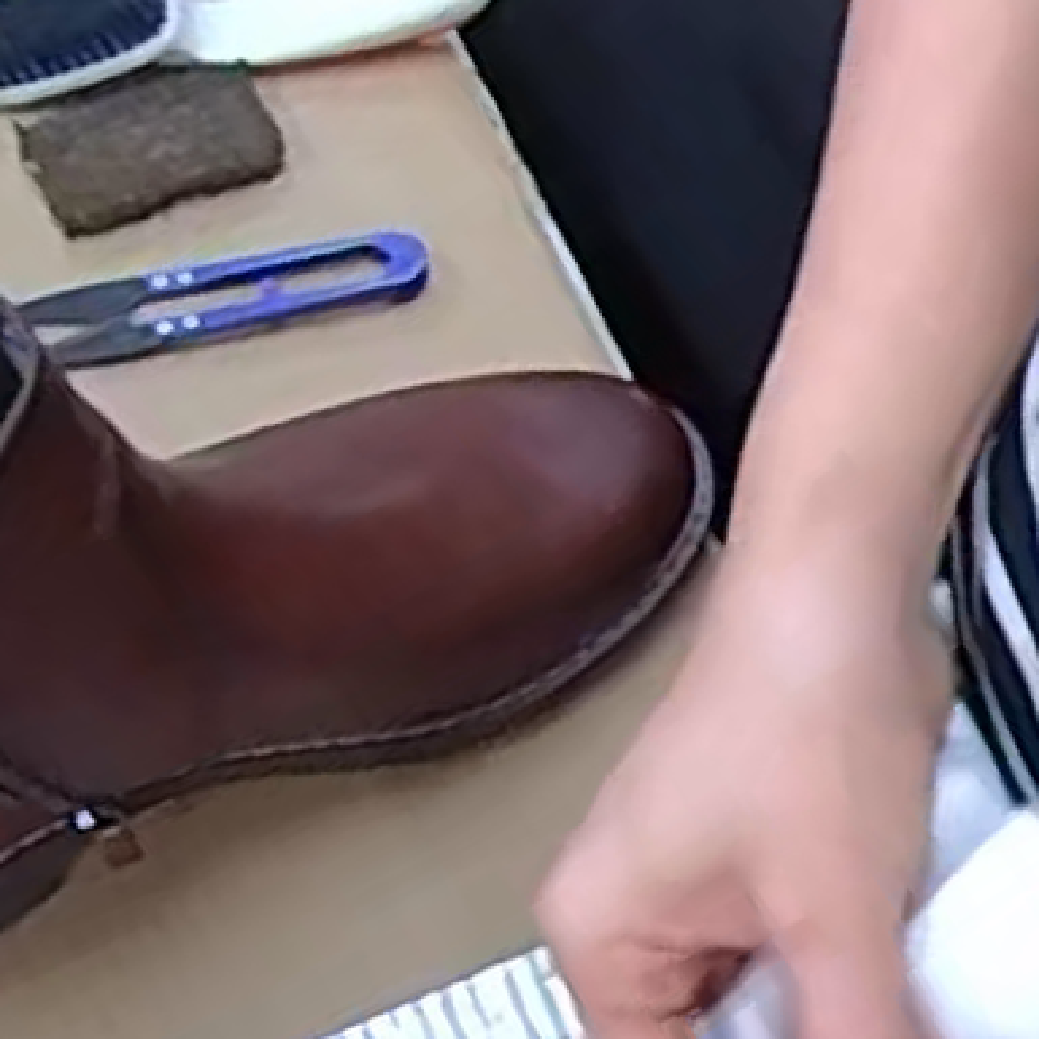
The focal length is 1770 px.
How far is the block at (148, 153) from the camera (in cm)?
53.0
